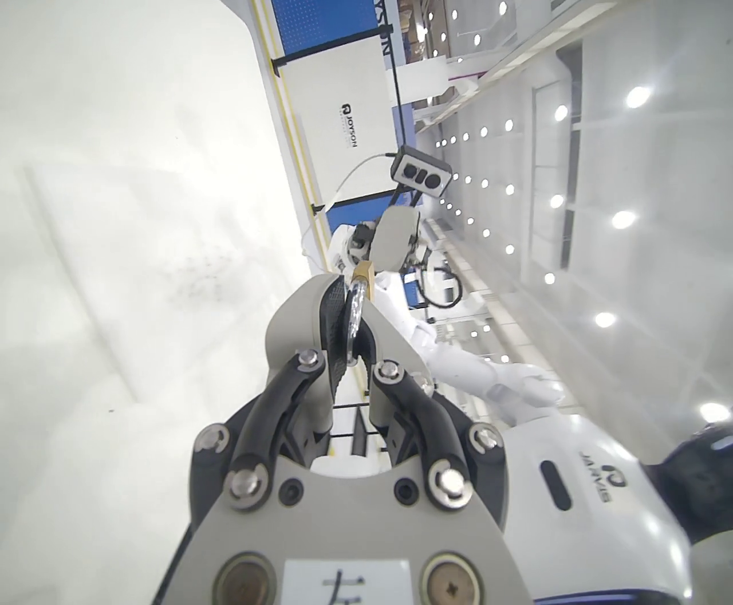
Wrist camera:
(1) Need depth of the spot at pixel 248,128 from the camera.
Solution: Estimated at 0.49 m.
(2) I need to know which of the spot at pixel 559,497 and the spot at pixel 67,420 is farther from the camera.
Solution: Farther: the spot at pixel 559,497
(3) I'd like the distance from the camera to the spot at pixel 582,87.
Solution: Maybe 3.49 m.
(4) How far from the camera would you say the spot at pixel 382,64 is?
Solution: 2.36 m, roughly.
(5) Range to the spot at pixel 539,132?
Solution: Somewhere near 4.41 m.
